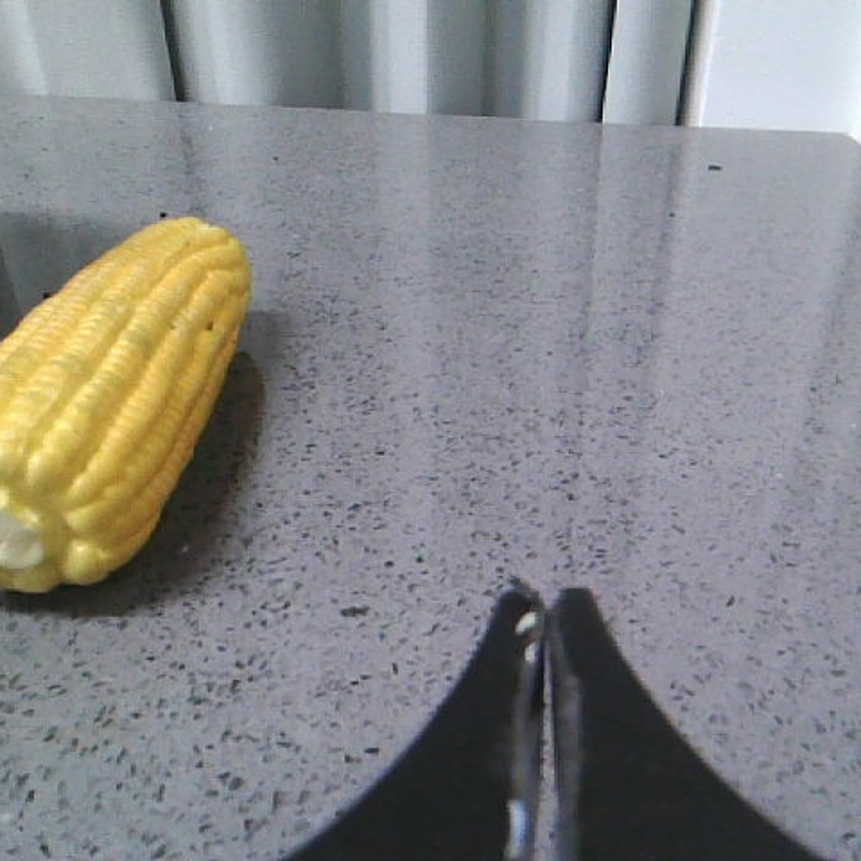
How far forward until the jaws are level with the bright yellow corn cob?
~8.4 centimetres
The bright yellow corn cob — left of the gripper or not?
Yes
